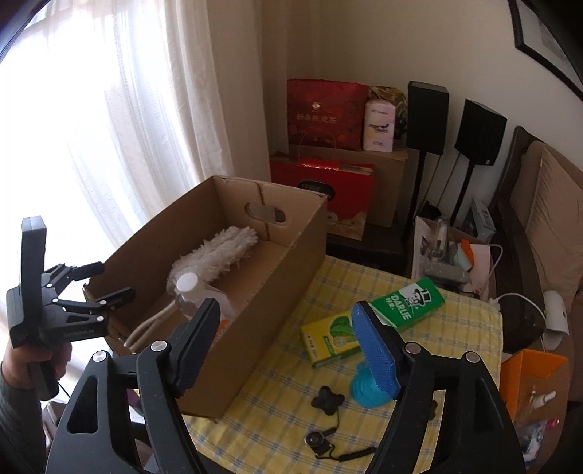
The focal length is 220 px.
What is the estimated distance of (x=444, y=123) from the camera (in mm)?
491

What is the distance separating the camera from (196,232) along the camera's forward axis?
0.437m

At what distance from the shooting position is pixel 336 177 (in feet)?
1.941

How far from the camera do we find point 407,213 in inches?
36.26

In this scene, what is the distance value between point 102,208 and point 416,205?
3.569 ft

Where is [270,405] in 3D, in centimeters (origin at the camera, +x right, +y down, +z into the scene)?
(-2.0, 22.0, 24.1)

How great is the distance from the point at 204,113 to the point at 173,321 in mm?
369

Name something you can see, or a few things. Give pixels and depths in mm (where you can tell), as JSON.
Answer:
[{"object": "lanyard", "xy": [328, 445]}, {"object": "white cap", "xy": [190, 292], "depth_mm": 229}, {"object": "yellow-green carton", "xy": [332, 339], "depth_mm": 270}, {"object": "yellow checked tablecloth", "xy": [370, 426]}, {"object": "orange box", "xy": [532, 383]}, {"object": "open cardboard box", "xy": [288, 255], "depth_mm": 256}]

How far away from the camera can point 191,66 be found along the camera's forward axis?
0.260 meters

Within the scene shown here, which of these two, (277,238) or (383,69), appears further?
(383,69)

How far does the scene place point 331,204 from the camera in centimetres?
65.9

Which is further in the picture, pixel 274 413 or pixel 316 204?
pixel 316 204

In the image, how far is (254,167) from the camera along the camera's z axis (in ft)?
1.626

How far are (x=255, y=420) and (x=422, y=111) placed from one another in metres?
0.833

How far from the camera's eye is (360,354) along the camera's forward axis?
0.939ft

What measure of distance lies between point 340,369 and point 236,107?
0.485m

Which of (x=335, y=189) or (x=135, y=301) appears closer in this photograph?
(x=135, y=301)

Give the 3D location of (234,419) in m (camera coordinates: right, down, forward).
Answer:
(-0.069, 0.238, 0.225)
